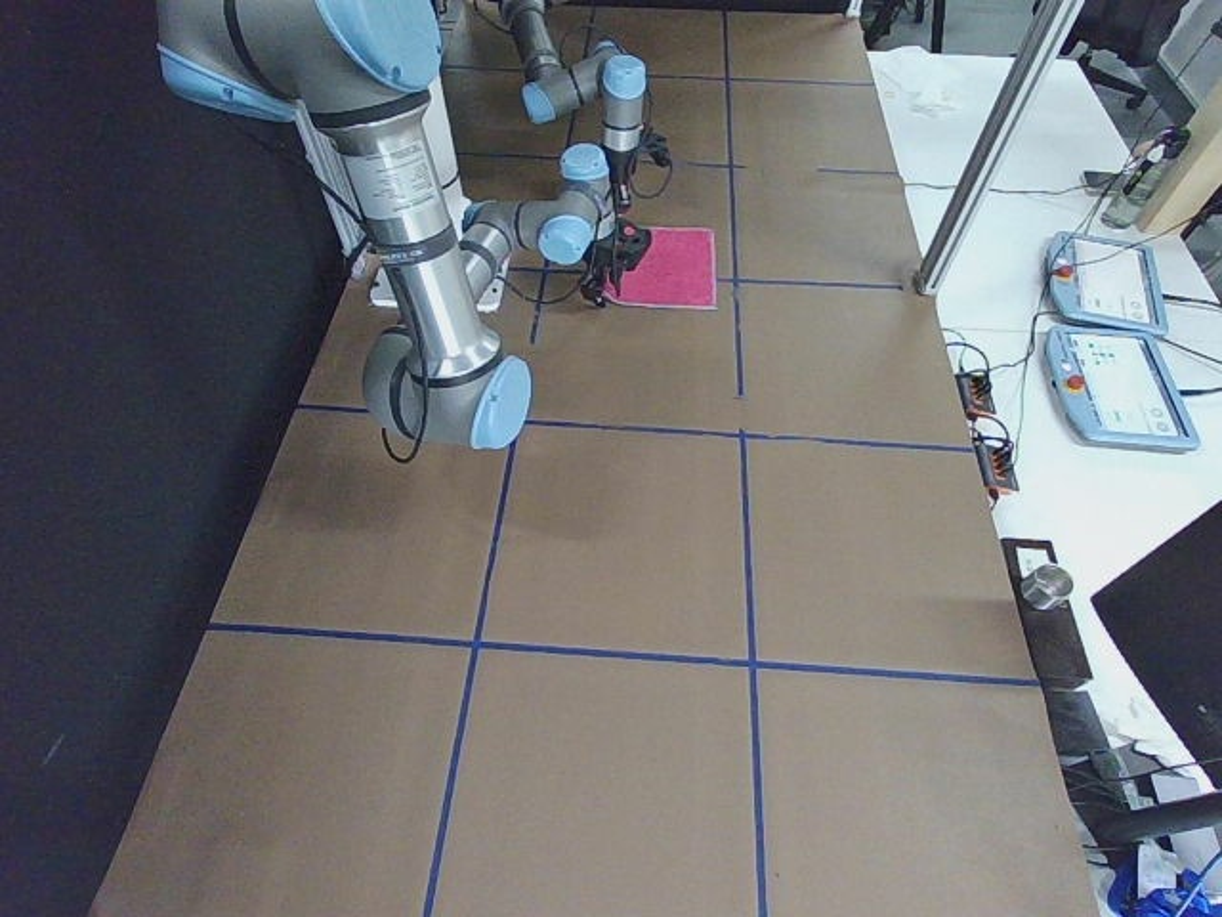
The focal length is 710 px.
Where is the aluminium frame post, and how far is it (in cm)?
(1045, 35), 102.1 cm
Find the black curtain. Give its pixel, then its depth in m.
(174, 266), 1.017 m
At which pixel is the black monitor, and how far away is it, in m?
(1163, 618), 0.884 m
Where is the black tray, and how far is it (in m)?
(1053, 644), 1.061 m
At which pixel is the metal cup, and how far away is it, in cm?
(1049, 585), 109.4 cm
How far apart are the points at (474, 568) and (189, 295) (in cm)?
59.5
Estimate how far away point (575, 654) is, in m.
1.014
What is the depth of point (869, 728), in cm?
95.6
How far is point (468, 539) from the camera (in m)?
1.119
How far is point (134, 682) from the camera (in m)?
1.036
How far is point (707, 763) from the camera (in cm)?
93.3
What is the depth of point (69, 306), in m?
0.824
